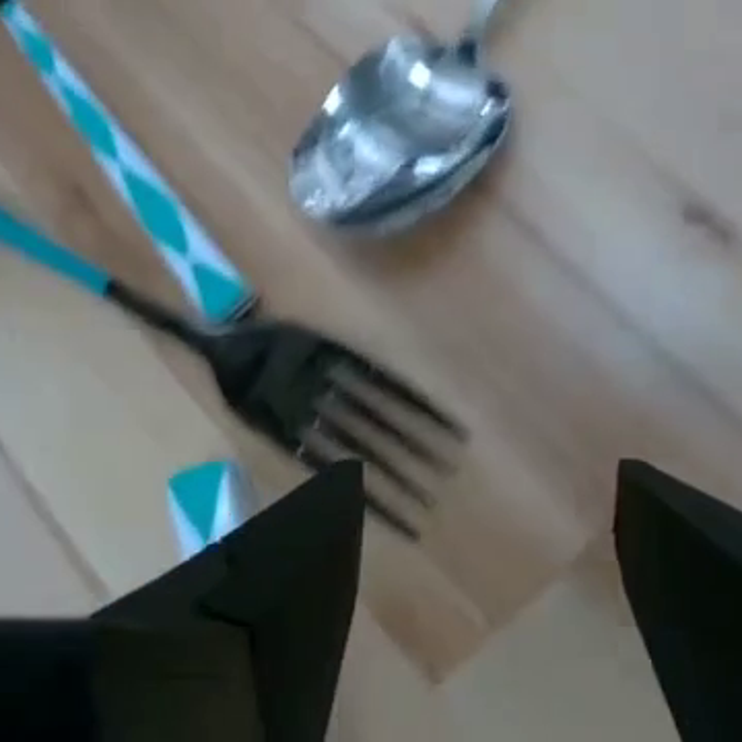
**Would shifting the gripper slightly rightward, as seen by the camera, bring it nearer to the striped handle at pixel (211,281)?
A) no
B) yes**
A

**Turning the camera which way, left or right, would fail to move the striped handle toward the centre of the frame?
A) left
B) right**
B

